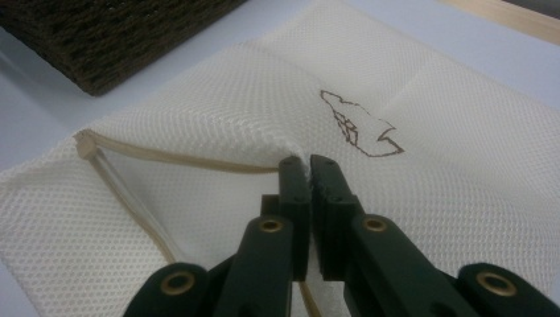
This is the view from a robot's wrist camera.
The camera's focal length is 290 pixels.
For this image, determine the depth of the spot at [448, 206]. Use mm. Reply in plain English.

The distance between the camera and the spot at [448, 206] comes out to 172mm.

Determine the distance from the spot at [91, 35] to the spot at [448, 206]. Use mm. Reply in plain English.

The actual distance between the spot at [91, 35] and the spot at [448, 206] is close to 300mm.

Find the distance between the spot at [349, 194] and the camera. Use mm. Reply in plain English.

The range from the camera to the spot at [349, 194] is 80mm.

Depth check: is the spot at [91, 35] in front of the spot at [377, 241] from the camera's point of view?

No

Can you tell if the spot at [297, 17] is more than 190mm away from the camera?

Yes

